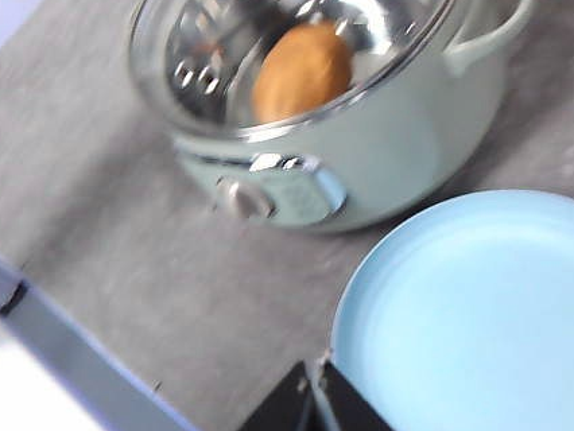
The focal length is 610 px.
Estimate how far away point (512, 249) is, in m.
0.396
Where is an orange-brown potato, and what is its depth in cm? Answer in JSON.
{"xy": [305, 72], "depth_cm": 40.5}
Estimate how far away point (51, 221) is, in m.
0.601
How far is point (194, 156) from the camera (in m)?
0.389
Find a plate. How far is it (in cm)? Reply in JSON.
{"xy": [511, 327], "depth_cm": 37.5}
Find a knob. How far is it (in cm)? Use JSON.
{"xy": [244, 200], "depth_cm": 39.5}
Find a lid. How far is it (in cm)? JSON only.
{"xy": [209, 19], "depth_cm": 46.2}
